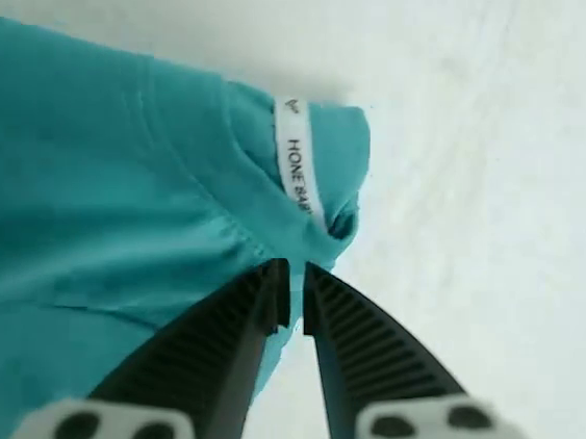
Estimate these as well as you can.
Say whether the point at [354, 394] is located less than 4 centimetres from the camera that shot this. no
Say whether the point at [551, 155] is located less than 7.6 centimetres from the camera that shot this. no
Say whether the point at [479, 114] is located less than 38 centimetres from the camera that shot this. yes
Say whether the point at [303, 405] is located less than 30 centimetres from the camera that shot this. yes
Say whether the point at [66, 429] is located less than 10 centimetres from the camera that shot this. yes
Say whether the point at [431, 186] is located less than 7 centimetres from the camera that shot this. no
